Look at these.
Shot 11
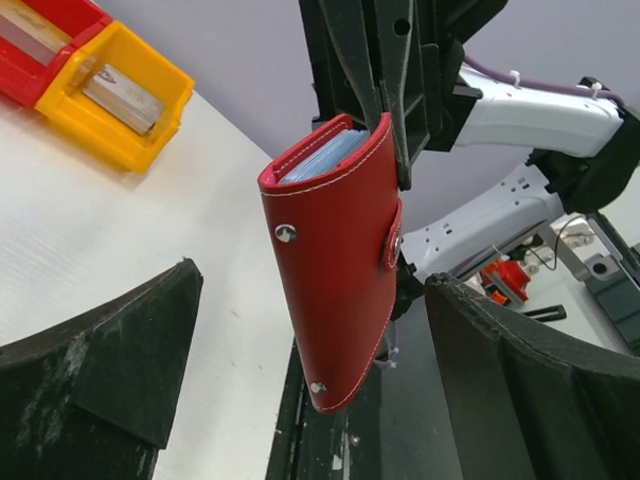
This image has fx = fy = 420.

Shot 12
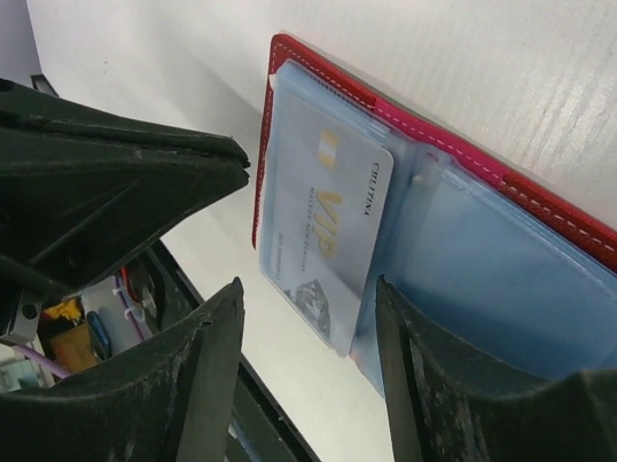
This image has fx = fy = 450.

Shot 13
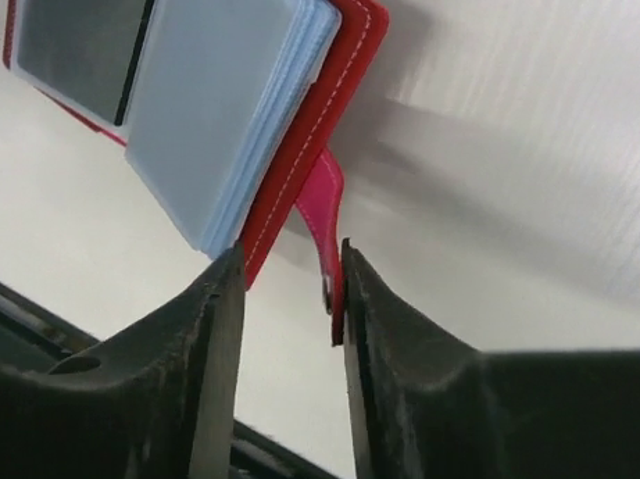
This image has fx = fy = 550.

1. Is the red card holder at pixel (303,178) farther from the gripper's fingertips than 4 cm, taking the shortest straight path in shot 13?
No
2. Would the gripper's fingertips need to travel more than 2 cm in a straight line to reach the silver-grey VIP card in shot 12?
Yes
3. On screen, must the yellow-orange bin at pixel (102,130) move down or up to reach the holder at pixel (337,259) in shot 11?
Down
